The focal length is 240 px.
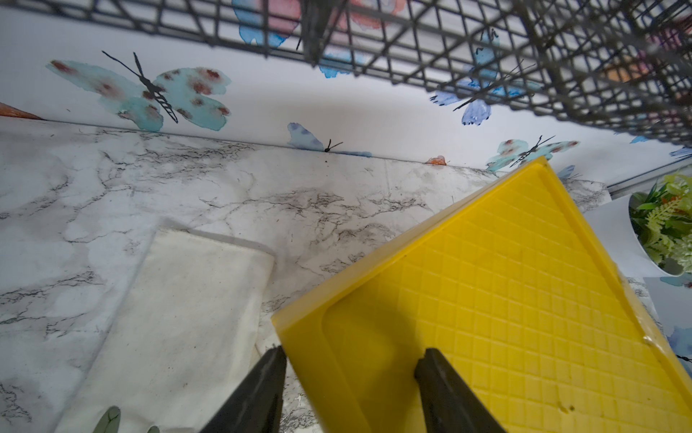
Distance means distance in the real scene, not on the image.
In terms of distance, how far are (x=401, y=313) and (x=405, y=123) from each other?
0.939 ft

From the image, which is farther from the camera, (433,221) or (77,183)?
(77,183)

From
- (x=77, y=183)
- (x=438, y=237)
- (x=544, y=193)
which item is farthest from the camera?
(x=77, y=183)

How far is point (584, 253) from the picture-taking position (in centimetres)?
14.3

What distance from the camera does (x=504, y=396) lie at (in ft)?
0.332

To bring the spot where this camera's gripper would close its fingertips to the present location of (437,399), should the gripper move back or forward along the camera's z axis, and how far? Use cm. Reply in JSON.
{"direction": "back", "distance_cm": 2.5}

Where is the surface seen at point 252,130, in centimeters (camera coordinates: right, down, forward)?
(-12.9, -11.2, 32.1)

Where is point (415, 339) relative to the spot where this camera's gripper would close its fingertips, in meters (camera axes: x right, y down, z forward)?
(0.026, -0.007, 0.000)

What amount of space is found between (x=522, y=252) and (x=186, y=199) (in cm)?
33.4

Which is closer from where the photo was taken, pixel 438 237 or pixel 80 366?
pixel 438 237

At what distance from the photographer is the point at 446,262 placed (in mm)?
109

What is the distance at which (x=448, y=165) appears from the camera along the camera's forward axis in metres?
0.436

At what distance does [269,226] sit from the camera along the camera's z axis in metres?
0.314

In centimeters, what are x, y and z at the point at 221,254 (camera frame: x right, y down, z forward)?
(-14.9, 3.7, 28.3)

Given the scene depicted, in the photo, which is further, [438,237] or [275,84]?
[275,84]

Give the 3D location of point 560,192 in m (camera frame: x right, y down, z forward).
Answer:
(0.128, -0.016, 0.147)

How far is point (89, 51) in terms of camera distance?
8.32 inches

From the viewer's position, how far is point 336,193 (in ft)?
1.168

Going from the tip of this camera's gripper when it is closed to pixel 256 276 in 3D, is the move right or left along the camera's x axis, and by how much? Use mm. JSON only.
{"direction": "left", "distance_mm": 108}

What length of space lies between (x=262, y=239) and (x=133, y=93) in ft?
0.640

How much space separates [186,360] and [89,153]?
0.802ft

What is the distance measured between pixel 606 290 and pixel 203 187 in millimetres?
377

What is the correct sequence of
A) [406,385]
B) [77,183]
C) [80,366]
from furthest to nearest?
[77,183] > [80,366] > [406,385]

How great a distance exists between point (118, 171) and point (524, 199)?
39.5cm

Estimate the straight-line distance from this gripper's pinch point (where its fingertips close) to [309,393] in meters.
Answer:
0.021

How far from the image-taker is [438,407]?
0.230 ft

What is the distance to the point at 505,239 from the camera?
12.5cm
